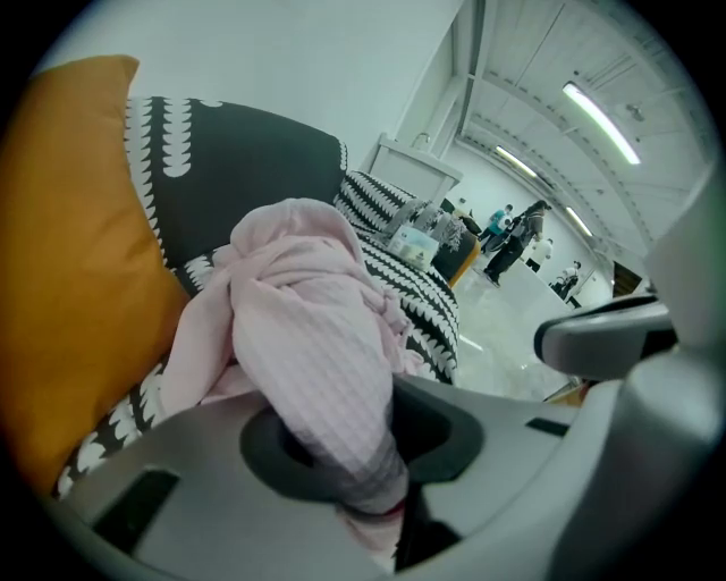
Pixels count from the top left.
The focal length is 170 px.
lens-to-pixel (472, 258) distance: 1.8 feet
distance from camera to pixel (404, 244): 1.6 feet
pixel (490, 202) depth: 11.2 feet
